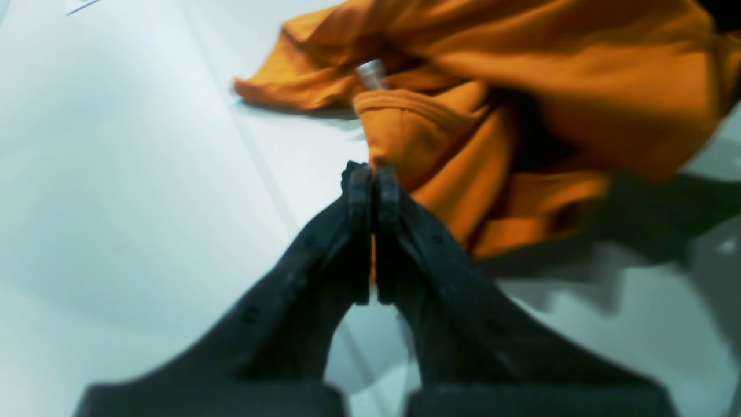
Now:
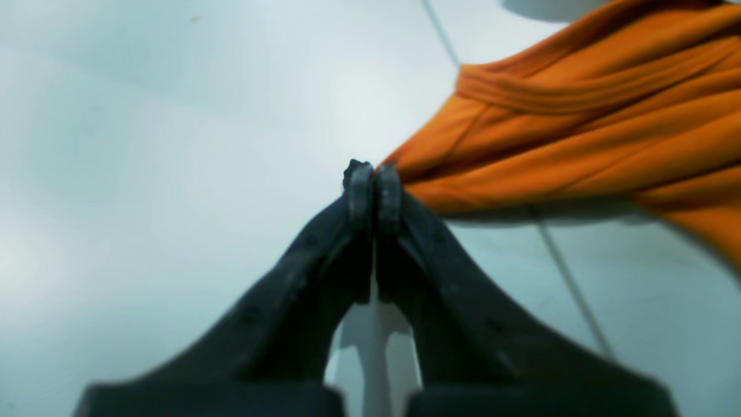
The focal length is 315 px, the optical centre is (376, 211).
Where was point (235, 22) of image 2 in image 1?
[133, 252]
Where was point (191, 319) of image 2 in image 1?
out of view
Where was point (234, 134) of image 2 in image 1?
[124, 352]
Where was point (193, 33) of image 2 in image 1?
[94, 263]
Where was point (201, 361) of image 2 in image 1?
on the gripper
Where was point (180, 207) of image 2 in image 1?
out of view
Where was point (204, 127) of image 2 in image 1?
[97, 349]
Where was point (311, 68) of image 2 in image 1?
[193, 288]
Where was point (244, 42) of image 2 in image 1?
[139, 269]
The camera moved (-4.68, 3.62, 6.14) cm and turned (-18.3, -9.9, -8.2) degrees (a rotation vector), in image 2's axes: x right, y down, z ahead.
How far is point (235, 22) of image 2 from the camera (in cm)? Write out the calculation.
Match in image 1: (133, 252)
Lens distortion: small
With the camera's turn undone = (133, 252) rotated by (18.3, 9.9, 8.2) degrees = (210, 123)
Disparity in y = 123 - 22 = 101 px
Pixels from centre = 123 - 211 = -88 px
Depth = (focal length * move down - pixels from centre * move ahead) / disparity = (315 * 3.62 - (-88) * 6.14) / 101 = (1140.3 - (-540.32)) / 101 = 1680.62 / 101 = 16.6 cm
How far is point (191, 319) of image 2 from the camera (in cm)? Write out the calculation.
Match in image 1: out of view, so can't triangulate
Depth by eye ≈ 14.0 cm
